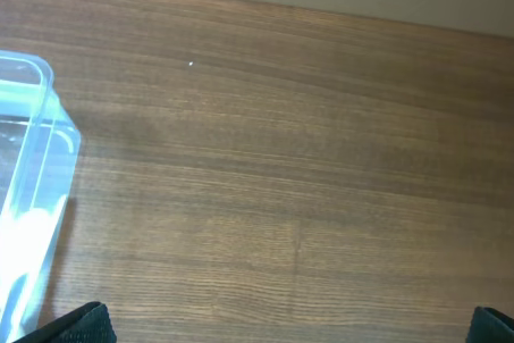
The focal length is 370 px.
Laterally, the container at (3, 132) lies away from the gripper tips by 29 cm to the left.
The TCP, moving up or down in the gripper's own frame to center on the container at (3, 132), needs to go 3 cm down.
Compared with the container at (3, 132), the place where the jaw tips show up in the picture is lower.
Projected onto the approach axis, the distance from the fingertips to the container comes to 28 cm.
